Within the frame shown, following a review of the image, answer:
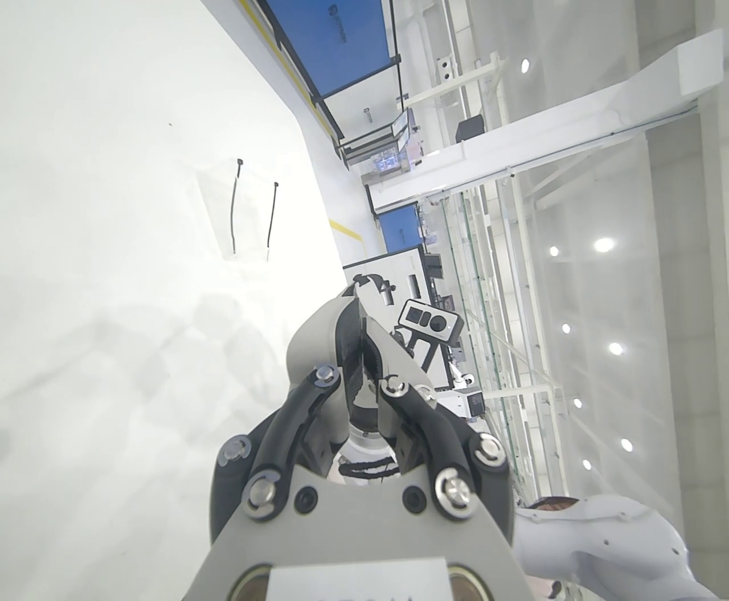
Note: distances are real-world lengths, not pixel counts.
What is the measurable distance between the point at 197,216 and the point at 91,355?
150mm

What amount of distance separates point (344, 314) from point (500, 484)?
73 millimetres

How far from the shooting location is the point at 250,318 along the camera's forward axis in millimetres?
285

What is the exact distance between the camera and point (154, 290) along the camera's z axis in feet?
0.628

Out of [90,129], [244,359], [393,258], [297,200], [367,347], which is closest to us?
[367,347]

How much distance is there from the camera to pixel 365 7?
4.845 ft

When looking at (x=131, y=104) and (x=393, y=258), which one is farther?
(x=393, y=258)

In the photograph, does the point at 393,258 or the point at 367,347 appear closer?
the point at 367,347

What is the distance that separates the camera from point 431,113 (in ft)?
11.673

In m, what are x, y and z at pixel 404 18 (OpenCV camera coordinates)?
(0.629, -4.014, 3.526)

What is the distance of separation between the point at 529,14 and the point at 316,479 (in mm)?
5134

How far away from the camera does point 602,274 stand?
3248mm

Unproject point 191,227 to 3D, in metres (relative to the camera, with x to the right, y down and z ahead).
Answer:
(-0.155, -0.074, 0.235)

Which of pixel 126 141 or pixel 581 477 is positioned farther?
pixel 581 477

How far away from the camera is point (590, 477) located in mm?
4002

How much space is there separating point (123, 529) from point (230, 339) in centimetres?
14.2

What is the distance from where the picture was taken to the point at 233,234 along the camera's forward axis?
0.287 meters

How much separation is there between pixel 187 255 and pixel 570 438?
227.17 inches

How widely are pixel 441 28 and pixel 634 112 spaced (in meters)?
2.741

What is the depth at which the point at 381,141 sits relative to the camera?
91.89 inches

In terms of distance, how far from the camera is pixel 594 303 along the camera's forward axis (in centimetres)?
341.6

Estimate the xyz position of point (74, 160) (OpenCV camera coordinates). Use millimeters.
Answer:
(-178, -93, 159)

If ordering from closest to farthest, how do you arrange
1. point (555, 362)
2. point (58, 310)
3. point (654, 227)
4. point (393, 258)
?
point (58, 310) → point (393, 258) → point (654, 227) → point (555, 362)
